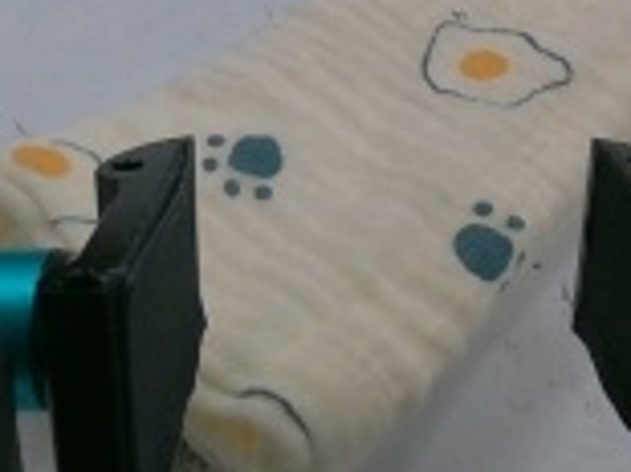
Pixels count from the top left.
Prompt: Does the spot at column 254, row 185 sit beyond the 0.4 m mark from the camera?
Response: No.

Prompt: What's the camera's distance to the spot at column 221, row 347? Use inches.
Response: Around 5.0 in.

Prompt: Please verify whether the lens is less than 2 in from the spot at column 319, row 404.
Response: No.

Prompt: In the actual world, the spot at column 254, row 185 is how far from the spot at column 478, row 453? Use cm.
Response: I get 6.2 cm.

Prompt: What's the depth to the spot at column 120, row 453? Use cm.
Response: Maybe 7.7 cm.

